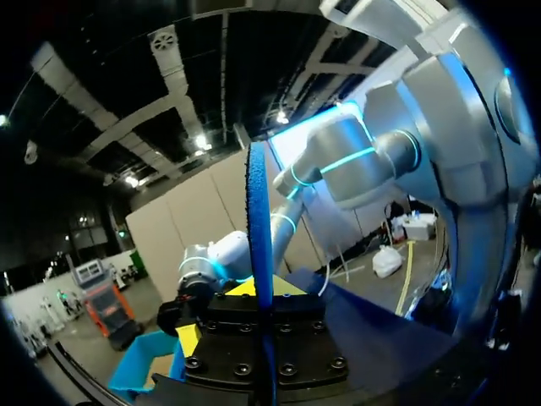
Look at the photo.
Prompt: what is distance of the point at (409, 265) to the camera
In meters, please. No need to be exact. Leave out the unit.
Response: 1.38

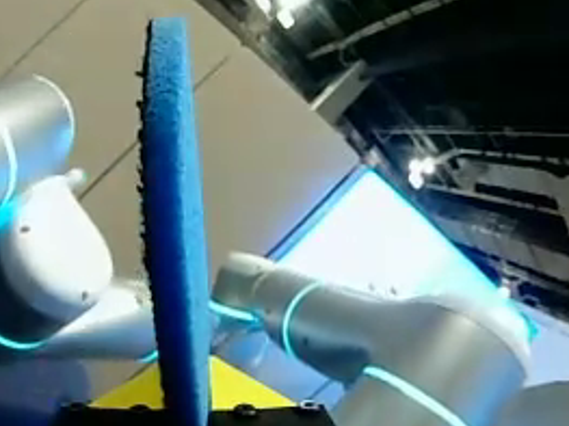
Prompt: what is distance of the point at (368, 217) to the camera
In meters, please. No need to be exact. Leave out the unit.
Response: 1.92

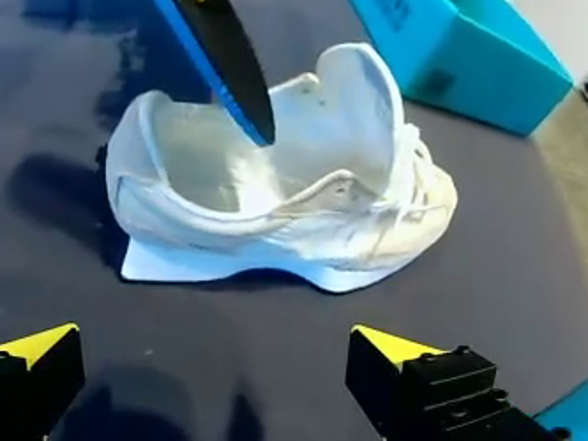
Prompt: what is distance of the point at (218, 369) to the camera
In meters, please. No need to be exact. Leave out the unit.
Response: 0.23

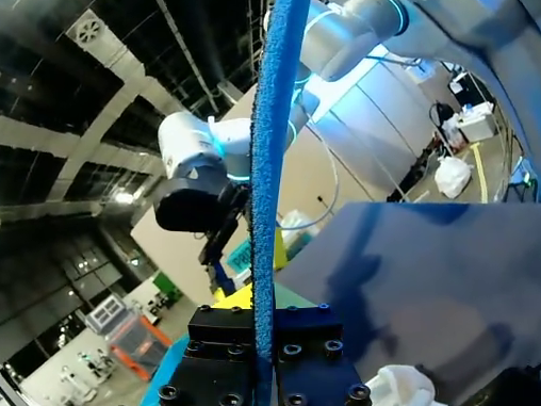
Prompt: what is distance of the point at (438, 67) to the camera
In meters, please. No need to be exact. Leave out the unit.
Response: 1.68

